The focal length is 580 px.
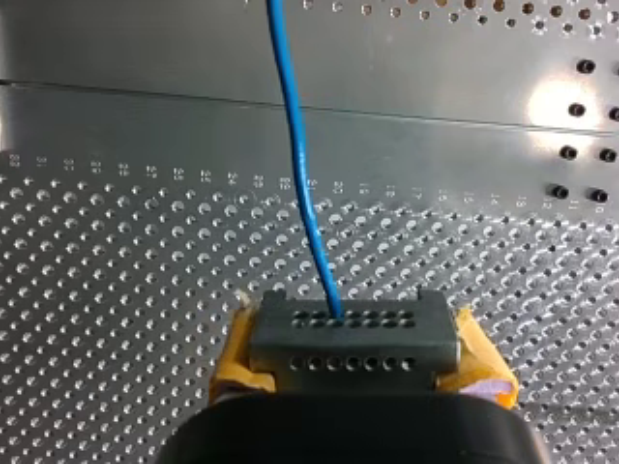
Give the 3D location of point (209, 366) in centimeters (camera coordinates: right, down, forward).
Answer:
(-8.3, 11.2, 48.7)

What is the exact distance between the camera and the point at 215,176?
443 mm

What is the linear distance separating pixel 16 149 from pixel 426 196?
0.31 metres

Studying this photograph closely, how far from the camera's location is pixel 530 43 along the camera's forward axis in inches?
15.92

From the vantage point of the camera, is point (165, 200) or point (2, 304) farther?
point (2, 304)

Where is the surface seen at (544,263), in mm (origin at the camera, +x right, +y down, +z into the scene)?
(185, 25, 449)

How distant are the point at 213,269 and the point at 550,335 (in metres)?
0.28

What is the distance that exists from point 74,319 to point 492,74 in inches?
14.80

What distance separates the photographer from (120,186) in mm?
449

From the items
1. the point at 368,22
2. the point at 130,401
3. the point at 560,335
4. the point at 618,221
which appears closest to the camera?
the point at 368,22

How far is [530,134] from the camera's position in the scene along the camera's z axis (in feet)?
1.38

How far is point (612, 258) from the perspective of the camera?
44.5 centimetres

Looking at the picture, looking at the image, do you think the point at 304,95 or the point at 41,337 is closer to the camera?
the point at 304,95

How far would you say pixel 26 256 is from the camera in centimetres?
46.8

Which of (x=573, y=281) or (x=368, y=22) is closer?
(x=368, y=22)

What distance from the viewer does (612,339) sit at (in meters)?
0.46

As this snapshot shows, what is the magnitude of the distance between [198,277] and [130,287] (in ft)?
0.18

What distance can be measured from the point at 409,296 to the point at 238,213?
0.492 ft

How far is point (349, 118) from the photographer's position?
426 millimetres

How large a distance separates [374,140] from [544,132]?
0.409 feet

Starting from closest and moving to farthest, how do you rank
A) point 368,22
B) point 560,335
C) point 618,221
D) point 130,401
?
point 368,22
point 618,221
point 560,335
point 130,401

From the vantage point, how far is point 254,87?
42.3 cm

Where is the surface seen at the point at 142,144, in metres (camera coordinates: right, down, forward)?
(-0.123, -0.065, 0.439)
